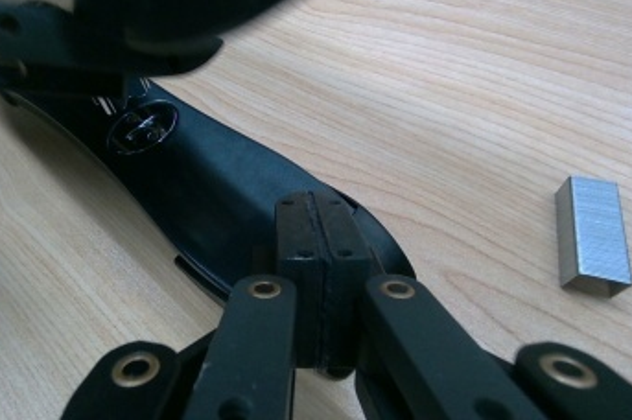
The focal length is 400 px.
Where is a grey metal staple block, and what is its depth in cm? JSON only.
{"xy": [596, 273], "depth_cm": 10.7}
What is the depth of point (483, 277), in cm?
12.0
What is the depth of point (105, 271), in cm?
13.6
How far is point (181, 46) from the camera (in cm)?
5.0
